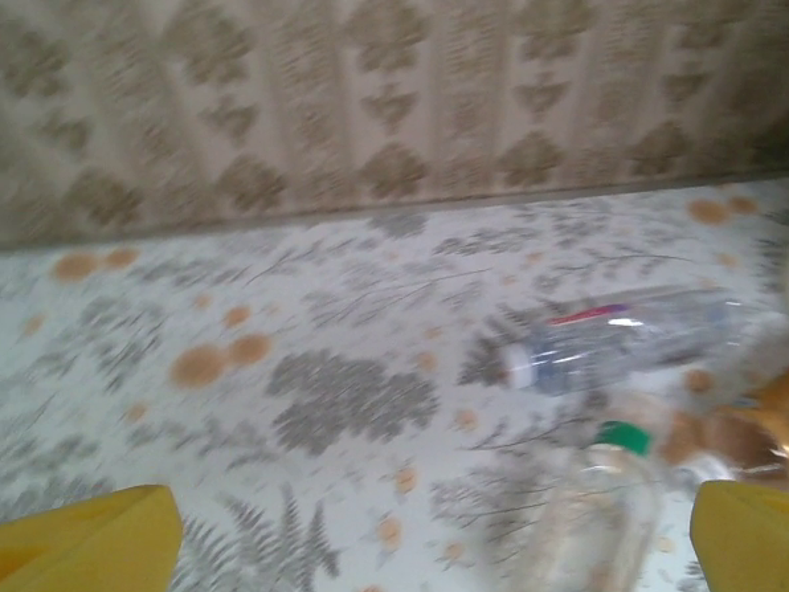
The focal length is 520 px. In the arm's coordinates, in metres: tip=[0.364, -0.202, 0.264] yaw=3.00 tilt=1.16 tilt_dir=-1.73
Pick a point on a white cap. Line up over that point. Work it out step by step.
White cap: at (515, 358)
Going straight down, the gripper lands: below the picture
Error right in the picture ≈ 0.066 m
Error up in the picture ≈ 0.177 m
Picture right, in the arm's axes = (cos(yaw), sin(yaw)) = (cos(3.00), sin(3.00)) = (-0.990, 0.141)
Picture up, in the arm's axes = (-sin(yaw), cos(yaw)) = (-0.141, -0.990)
Move = error right · picture right + error up · picture up = 0.066 · (-0.990, 0.141) + 0.177 · (-0.141, -0.990) = (-0.090, -0.166) m
Goal = tip + move = (0.364, -0.202) + (-0.090, -0.166) = (0.274, -0.368) m
Distance to move = √((-0.090)² + (-0.166)²) = 0.189 m
Lined up before the move (within 0.02 m)? 0.189 ≥ 0.02, so no
